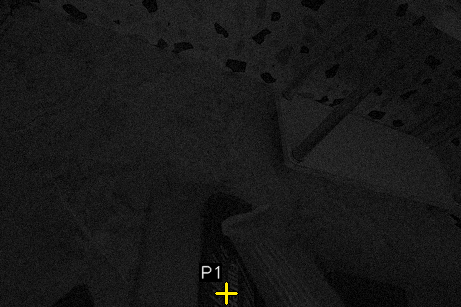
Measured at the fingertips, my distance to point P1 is 0.27 metres.
